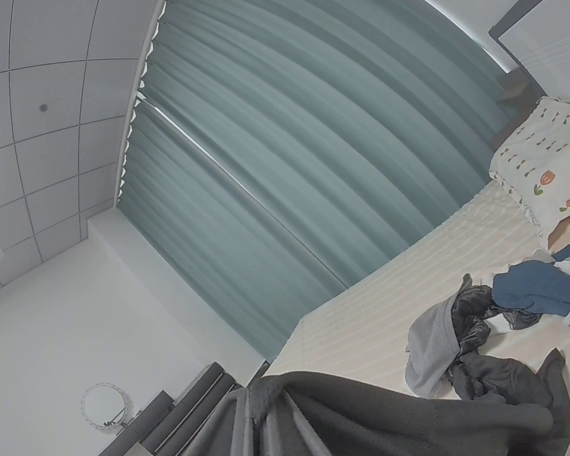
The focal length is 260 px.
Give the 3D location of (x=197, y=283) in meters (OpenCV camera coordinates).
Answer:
(-1.040, 0.653, 2.890)

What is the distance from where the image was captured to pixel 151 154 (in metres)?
2.35

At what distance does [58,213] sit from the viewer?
2.18 metres

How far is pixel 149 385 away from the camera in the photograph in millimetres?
2259

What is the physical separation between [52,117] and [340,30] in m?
2.18

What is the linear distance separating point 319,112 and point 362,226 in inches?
30.94

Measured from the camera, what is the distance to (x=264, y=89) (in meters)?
1.63

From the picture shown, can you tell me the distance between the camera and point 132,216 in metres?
2.98

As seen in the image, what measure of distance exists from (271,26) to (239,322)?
2.82 meters

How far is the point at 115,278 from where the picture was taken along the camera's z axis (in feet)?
9.02

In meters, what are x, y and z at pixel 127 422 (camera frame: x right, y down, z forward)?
(-1.609, 2.026, 1.909)

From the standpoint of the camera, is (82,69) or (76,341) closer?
(82,69)

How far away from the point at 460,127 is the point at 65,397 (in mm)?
3973

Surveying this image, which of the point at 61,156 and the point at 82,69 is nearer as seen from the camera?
the point at 82,69

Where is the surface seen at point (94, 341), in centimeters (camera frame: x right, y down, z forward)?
(-212.5, 124.6, 221.9)

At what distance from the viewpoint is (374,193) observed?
1.62 meters

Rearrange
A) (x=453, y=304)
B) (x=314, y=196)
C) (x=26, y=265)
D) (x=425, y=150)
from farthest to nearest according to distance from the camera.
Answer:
1. (x=26, y=265)
2. (x=314, y=196)
3. (x=425, y=150)
4. (x=453, y=304)

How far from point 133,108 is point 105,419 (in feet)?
10.65

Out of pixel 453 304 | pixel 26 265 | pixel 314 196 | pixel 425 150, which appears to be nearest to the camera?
pixel 453 304

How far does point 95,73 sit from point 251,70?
129.5cm

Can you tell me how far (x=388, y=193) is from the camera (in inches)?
62.14

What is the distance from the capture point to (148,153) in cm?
237.2

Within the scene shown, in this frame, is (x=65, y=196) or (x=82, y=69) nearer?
(x=82, y=69)
